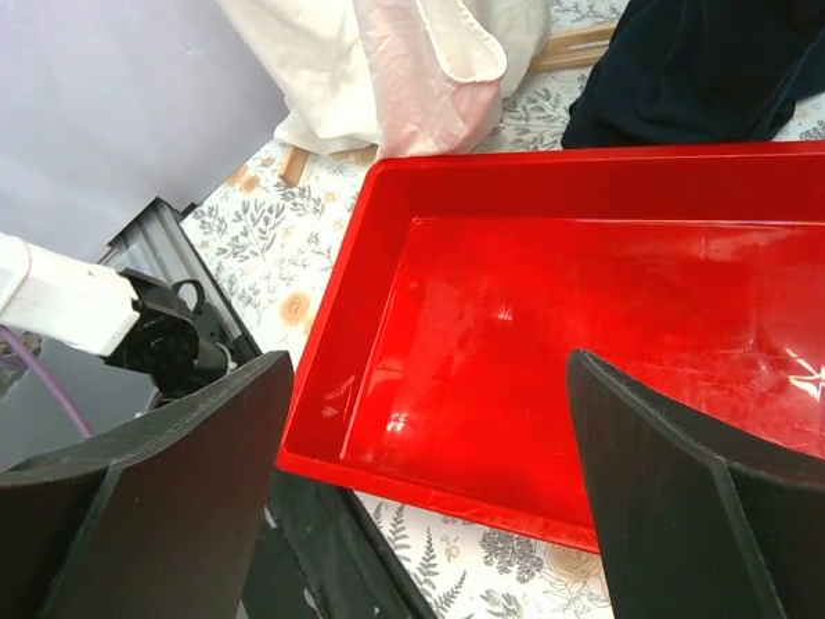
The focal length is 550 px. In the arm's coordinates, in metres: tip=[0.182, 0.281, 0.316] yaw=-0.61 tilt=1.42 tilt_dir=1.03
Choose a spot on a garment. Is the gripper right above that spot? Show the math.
Garment: at (713, 57)
Going straight down, the gripper lands at: (585, 516)
Error right in the image ≈ 0.136 m
Error up in the image ≈ 0.249 m
Image right, in the arm's axes = (cos(yaw), sin(yaw)) = (cos(-0.61), sin(-0.61)) = (0.820, -0.573)
Image up, in the arm's axes = (-sin(yaw), cos(yaw)) = (0.573, 0.820)
Move = error right * image right + error up * image up = 0.136 * (0.820, -0.573) + 0.249 * (0.573, 0.820) = (0.254, 0.126) m
Goal = tip + move = (0.182, 0.281) + (0.254, 0.126) = (0.436, 0.407) m
Length of the move = sqrt(0.254^2 + 0.126^2) = 0.284 m
Lined up (within 0.02 m)? 0.284 >= 0.02, so no
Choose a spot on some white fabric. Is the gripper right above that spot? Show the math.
White fabric: at (399, 51)
Going straight down, the gripper lands at: (585, 516)
Error right in the image ≈ -0.064 m
Error up in the image ≈ 0.289 m
Image right, in the arm's axes = (cos(yaw), sin(yaw)) = (cos(-0.61), sin(-0.61)) = (0.820, -0.573)
Image up, in the arm's axes = (-sin(yaw), cos(yaw)) = (0.573, 0.820)
Move = error right * image right + error up * image up = -0.064 * (0.820, -0.573) + 0.289 * (0.573, 0.820) = (0.113, 0.274) m
Goal = tip + move = (0.182, 0.281) + (0.113, 0.274) = (0.295, 0.555) m
Length of the move = sqrt(0.113^2 + 0.274^2) = 0.296 m
Lined up (within 0.02 m)? 0.296 >= 0.02, so no
